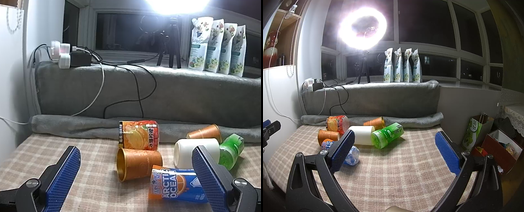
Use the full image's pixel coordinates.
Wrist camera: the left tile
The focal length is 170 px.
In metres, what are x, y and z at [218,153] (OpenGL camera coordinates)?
(0.196, -0.108, -0.342)

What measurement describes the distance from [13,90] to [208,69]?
0.724 meters

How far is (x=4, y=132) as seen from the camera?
0.404m

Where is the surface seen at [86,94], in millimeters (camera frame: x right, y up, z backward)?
(-131, 36, -505)

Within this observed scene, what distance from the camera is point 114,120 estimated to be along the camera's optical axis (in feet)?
1.665

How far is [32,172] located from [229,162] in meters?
0.449

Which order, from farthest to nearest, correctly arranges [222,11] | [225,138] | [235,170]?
[222,11], [225,138], [235,170]

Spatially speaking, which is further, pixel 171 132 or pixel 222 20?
pixel 222 20

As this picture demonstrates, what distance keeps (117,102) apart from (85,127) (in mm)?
118

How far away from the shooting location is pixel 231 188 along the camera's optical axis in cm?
6.8

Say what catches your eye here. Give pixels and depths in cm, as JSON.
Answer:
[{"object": "rolled grey towel", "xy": [84, 129], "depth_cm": 48.6}]

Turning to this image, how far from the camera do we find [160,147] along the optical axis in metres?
0.469

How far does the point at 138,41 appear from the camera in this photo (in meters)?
1.234

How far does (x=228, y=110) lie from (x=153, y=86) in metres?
0.265

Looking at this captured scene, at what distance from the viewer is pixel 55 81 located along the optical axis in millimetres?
495

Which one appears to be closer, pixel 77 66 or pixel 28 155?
pixel 28 155

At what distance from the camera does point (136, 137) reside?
400 millimetres

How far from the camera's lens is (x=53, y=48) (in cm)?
44.1
